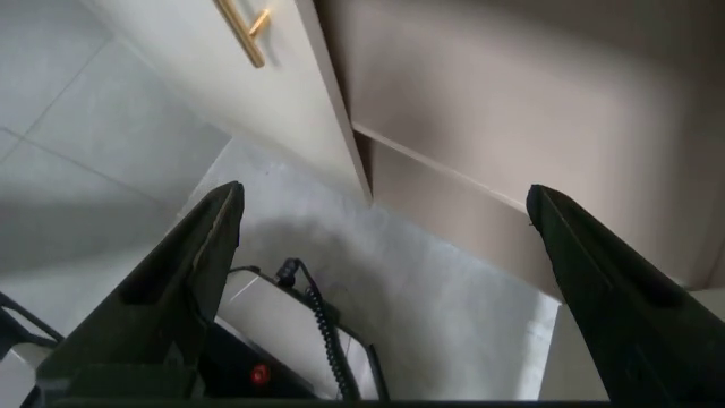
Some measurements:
Query: Please tell me the depth of pixel <272, 260> as seen from the camera. (Unit: cm)
Result: 83.2 cm
Query: Estimate the camera's range to pixel <426, 154>. (Unit: cm)
Result: 42.7 cm
Query: Quick one: depth of pixel <400, 389> in cm?
Result: 72.1 cm
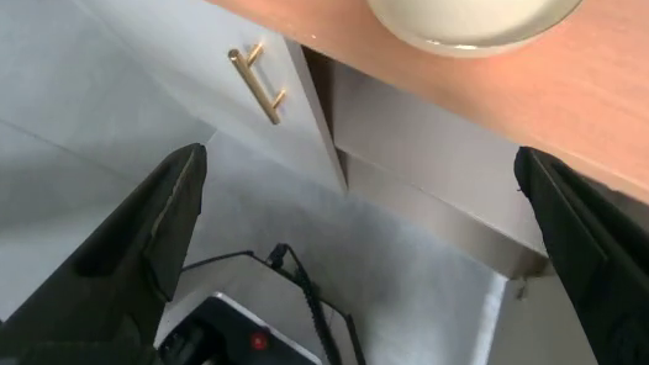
Query: Please tell me the depth of pixel <242, 317> as seen from the camera. (Unit: cm)
Result: 73.3 cm
Query: Estimate the camera's range to pixel <573, 331>. (Unit: cm)
Result: 46.7 cm
Query: Quick one: depth of pixel <639, 138> in cm?
Result: 20.8 cm
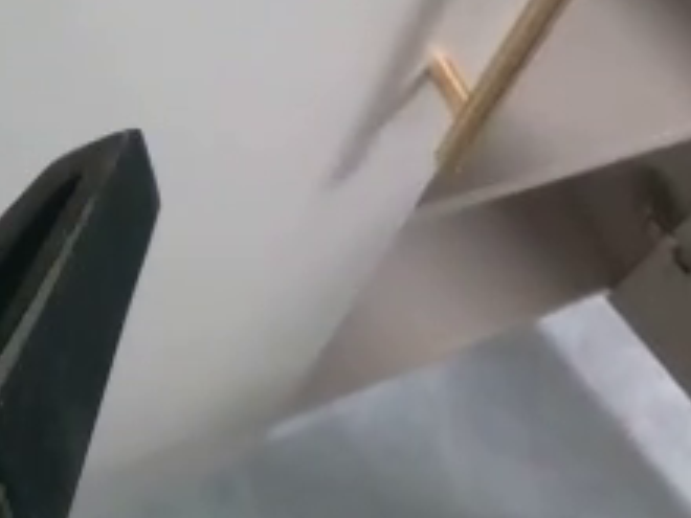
Query: Please tell me the depth of pixel <293, 48> as seen from the camera. (Unit: cm)
Result: 35.0 cm
Query: Estimate the camera's range to pixel <306, 20>. (Unit: cm)
Result: 33.9 cm
Query: Quick one: depth of pixel <340, 243> in cm?
Result: 54.0 cm
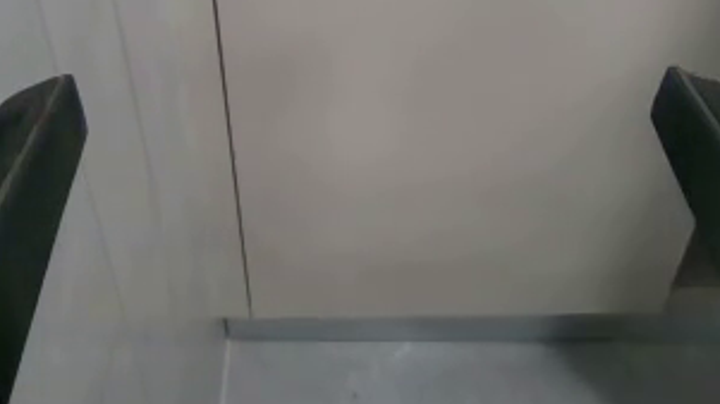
Query: Please tell me the depth of pixel <584, 211> as seen from the camera. (Unit: cm)
Result: 70.4 cm
Query: Estimate the camera's range to pixel <123, 273>. (Unit: cm)
Result: 44.1 cm
Query: Quick one: depth of pixel <405, 233> in cm?
Result: 71.2 cm
